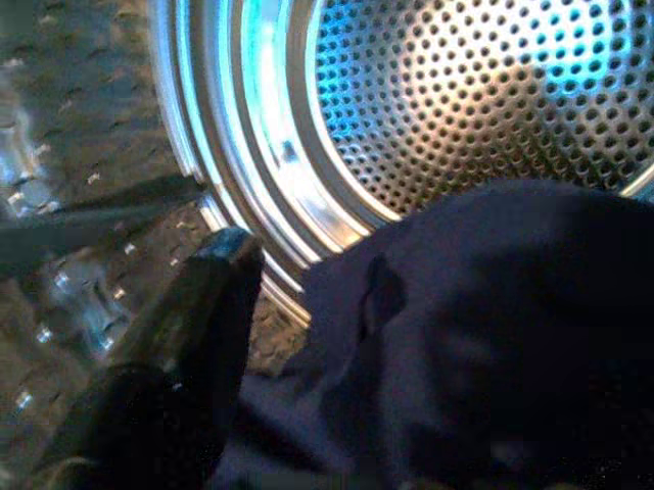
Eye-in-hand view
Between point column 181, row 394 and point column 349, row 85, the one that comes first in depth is point column 181, row 394.
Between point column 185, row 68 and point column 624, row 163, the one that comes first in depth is point column 624, row 163.
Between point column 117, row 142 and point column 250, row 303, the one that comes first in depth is point column 250, row 303.
